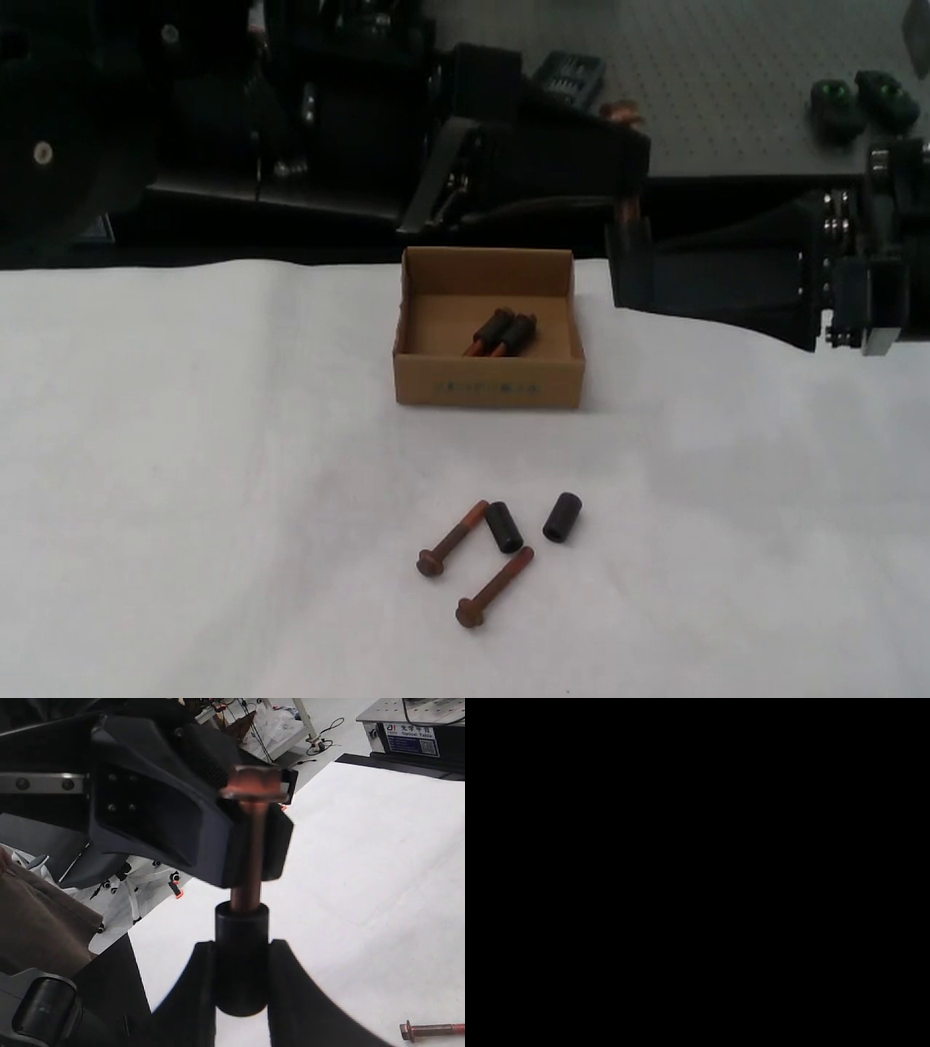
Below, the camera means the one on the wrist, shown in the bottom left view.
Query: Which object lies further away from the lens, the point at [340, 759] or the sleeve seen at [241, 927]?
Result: the point at [340, 759]
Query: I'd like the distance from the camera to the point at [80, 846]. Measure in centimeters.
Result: 254.9 centimeters
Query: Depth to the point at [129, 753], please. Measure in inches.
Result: 4.5 inches
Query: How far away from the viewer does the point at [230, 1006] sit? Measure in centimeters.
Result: 10.6 centimeters
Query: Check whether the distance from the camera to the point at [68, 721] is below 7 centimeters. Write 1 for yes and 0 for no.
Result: 0
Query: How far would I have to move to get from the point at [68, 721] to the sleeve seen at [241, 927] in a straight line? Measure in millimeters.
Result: 113 millimeters
